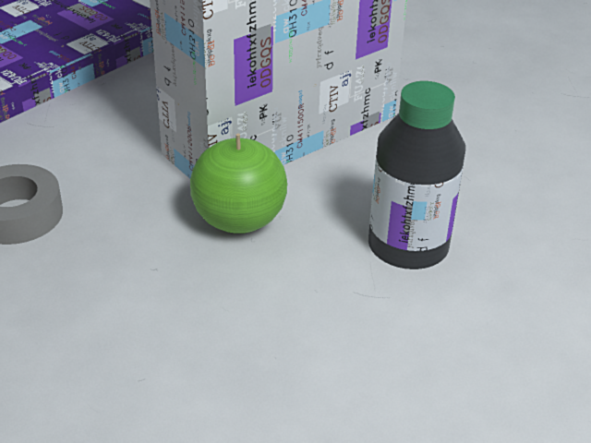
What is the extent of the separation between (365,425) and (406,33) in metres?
0.425

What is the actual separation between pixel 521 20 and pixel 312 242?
14.13 inches

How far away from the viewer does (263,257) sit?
580 millimetres

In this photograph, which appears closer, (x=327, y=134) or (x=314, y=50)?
(x=314, y=50)

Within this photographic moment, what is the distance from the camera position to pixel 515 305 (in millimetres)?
553

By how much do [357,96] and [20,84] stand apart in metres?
0.244

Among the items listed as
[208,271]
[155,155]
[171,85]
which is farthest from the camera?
[155,155]

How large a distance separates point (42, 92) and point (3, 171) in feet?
0.375

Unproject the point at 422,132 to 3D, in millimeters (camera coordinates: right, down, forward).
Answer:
(70, -49, 525)

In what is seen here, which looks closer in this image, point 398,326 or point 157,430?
point 157,430

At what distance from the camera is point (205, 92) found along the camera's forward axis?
57.6 cm

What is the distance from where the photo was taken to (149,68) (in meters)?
0.754

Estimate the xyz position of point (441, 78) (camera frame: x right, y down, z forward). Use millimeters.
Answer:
(116, -113, 752)

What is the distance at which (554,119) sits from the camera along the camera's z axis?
2.329 feet

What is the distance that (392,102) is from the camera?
0.697 m

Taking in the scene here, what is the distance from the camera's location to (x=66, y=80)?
718 mm

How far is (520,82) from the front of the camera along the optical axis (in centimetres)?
75.1
